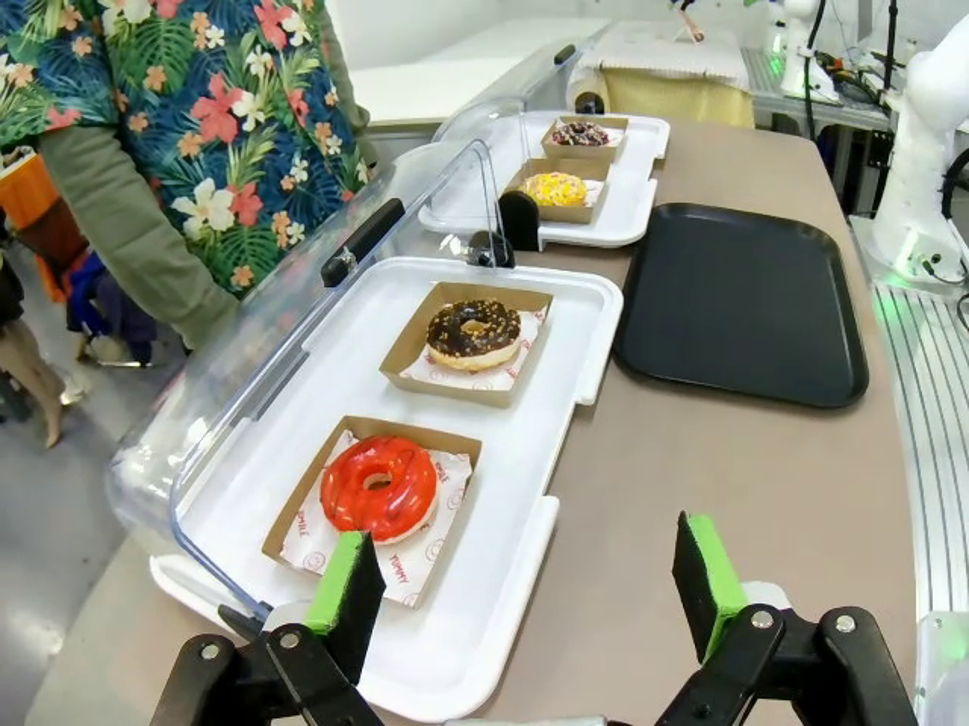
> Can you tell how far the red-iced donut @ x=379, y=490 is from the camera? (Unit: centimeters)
40.5
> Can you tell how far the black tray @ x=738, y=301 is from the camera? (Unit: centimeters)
55.6
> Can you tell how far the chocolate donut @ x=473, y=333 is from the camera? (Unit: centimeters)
52.2
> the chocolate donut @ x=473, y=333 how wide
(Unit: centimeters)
9.0
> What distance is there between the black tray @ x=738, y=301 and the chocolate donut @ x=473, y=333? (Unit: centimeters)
29.4
